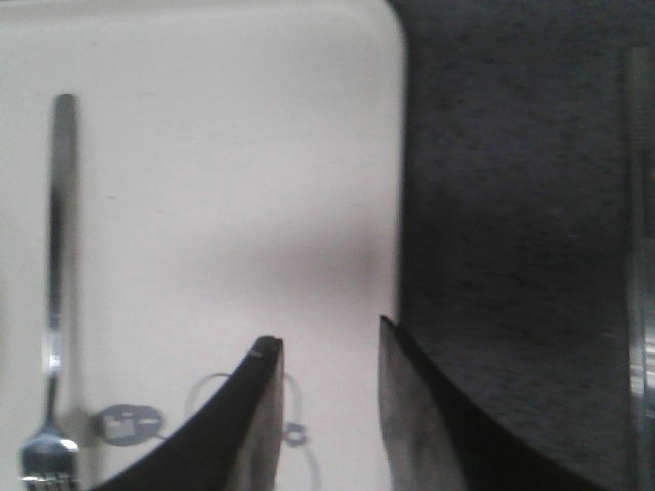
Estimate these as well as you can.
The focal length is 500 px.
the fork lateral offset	11.4 centimetres left
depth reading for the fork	20.4 centimetres
